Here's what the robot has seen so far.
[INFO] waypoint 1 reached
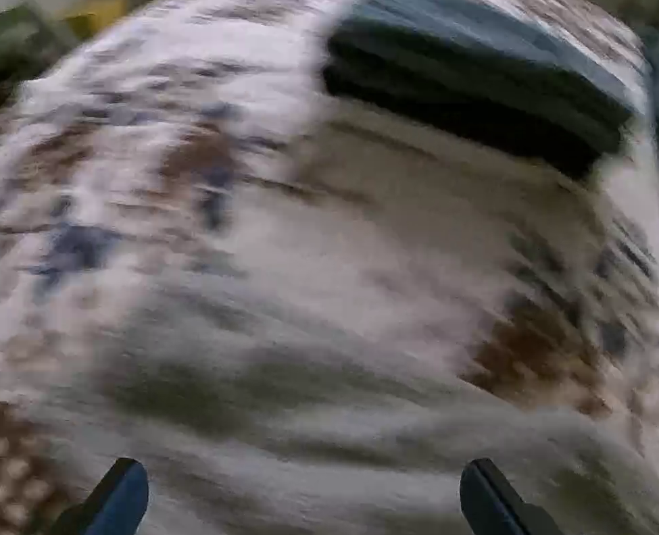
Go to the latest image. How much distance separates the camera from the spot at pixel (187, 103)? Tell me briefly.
Depth: 471 mm.
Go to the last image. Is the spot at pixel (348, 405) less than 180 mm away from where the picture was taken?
no
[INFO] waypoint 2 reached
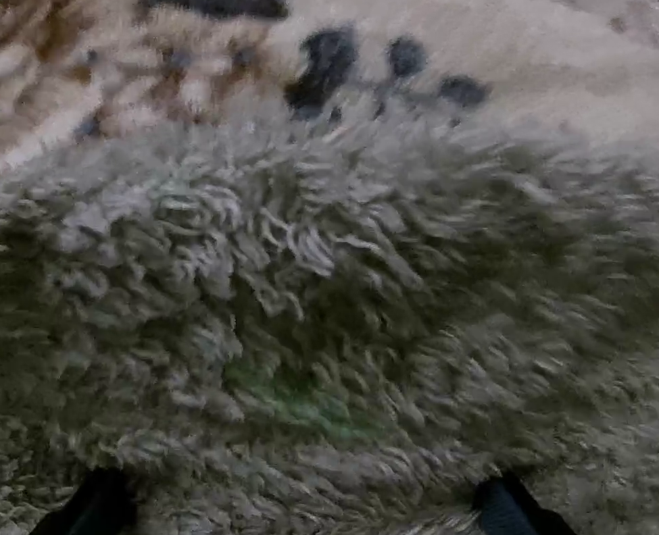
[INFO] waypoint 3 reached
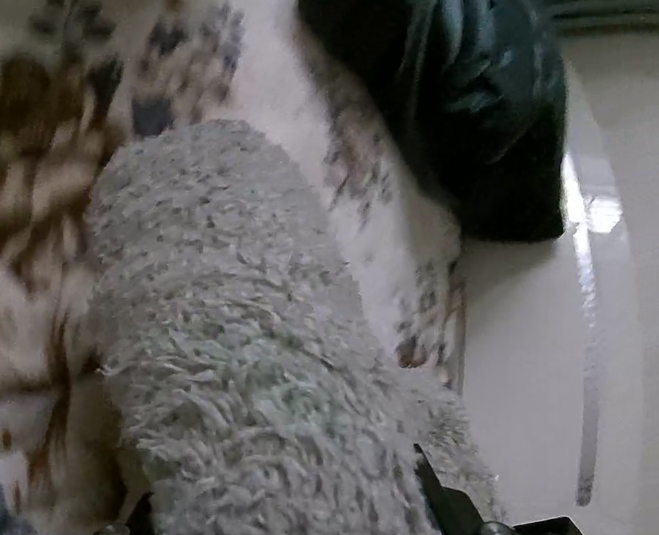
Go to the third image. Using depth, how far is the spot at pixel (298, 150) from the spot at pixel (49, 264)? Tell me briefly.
Best guess: 292 mm.
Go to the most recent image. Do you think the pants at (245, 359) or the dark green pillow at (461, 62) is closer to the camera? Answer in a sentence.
It's the pants.
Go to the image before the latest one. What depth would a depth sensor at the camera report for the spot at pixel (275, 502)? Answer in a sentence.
It's 88 mm away.
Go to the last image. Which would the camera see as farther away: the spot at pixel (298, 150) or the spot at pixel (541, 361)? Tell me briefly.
Looks like the spot at pixel (541, 361).
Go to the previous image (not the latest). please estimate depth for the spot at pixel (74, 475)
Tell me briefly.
83 mm from the camera.
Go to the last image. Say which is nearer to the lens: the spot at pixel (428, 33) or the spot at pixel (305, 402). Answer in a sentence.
It's the spot at pixel (305, 402).
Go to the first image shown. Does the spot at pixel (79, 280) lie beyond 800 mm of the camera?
no
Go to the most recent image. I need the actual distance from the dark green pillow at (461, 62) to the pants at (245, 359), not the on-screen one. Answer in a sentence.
I get 636 mm.
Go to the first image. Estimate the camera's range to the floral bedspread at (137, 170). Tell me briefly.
Maybe 399 mm.
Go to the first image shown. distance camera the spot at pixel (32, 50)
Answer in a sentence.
I'd estimate 945 mm.
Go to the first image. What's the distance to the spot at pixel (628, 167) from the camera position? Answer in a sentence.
I'd estimate 475 mm.
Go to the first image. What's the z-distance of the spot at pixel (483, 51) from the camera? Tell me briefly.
Roughly 305 mm.
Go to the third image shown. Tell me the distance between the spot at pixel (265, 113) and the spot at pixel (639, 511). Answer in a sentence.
It's about 1062 mm.
